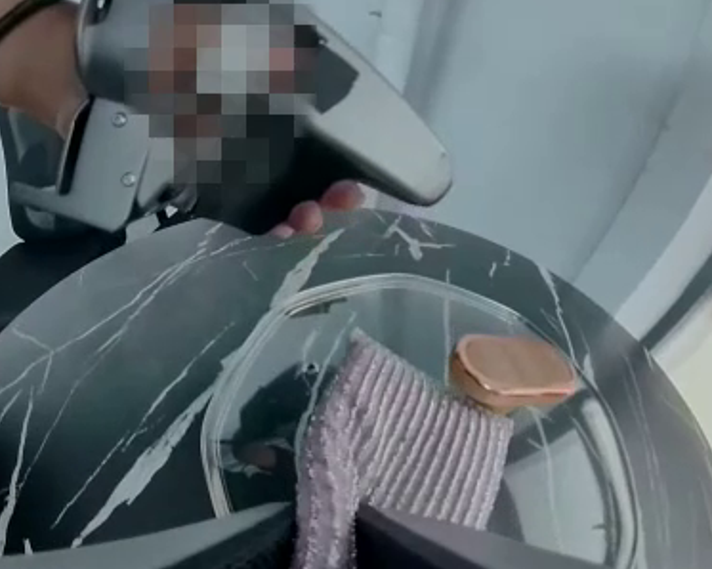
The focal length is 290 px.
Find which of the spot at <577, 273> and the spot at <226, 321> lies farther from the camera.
The spot at <577, 273>
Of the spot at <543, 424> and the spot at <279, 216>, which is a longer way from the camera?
The spot at <543, 424>
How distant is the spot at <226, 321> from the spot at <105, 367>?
0.093 meters
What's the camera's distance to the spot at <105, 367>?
0.148 meters
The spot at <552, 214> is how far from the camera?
0.495 meters
